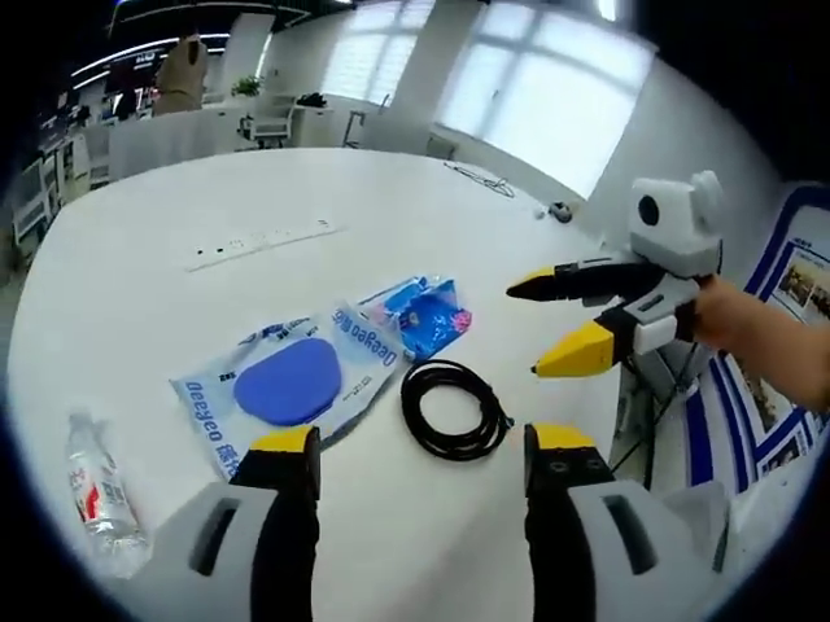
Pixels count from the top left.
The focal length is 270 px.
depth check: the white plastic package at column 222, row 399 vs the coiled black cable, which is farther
the coiled black cable

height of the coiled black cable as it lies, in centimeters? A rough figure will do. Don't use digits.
two centimetres

